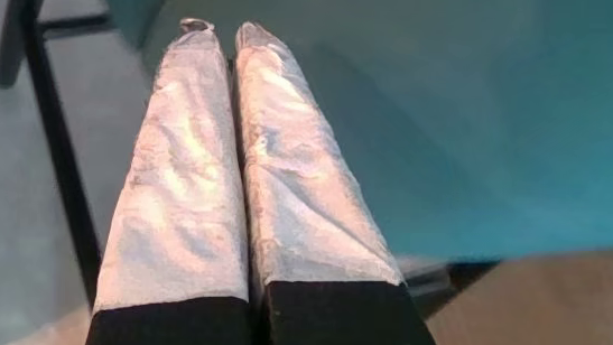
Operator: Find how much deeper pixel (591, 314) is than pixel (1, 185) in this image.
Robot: 226 millimetres
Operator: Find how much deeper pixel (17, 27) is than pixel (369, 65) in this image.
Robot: 503 millimetres
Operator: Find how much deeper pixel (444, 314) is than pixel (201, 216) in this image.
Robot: 828 millimetres
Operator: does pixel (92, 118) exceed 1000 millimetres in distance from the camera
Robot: no
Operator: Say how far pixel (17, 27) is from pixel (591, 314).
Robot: 764 millimetres
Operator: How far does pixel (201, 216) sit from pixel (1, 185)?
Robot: 750 millimetres
